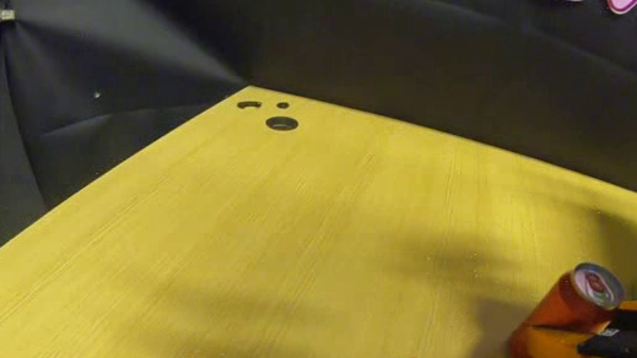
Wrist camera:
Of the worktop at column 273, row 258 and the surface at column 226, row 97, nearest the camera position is the worktop at column 273, row 258.
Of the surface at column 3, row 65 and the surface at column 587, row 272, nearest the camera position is the surface at column 587, row 272.
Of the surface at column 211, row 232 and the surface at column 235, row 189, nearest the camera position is the surface at column 211, row 232.
